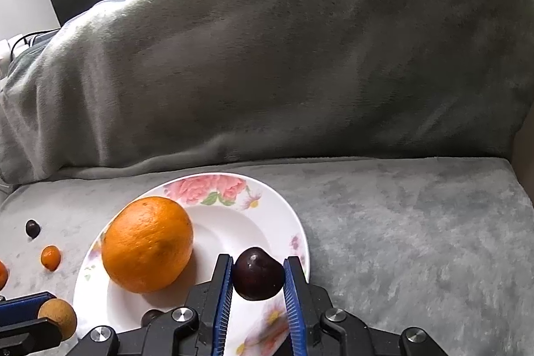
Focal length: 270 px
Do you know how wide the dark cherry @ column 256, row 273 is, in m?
0.024 m
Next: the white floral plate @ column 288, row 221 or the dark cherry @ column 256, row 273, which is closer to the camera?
the dark cherry
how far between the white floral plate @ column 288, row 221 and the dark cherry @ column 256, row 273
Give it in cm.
6.7 cm
